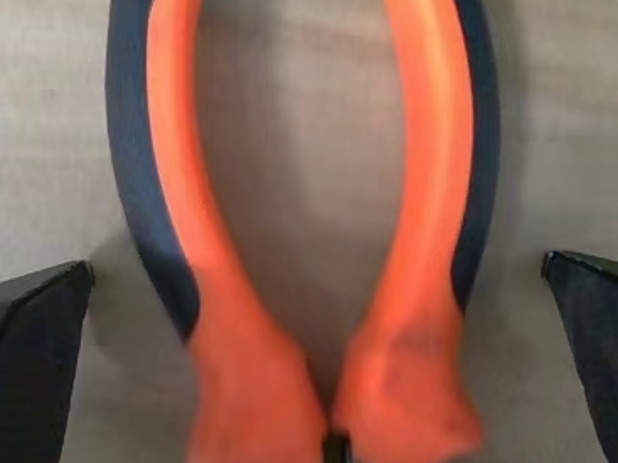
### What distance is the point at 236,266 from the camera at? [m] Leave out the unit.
0.091

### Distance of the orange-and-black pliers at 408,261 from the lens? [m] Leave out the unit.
0.093

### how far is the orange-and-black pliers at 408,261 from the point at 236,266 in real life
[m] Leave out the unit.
0.024

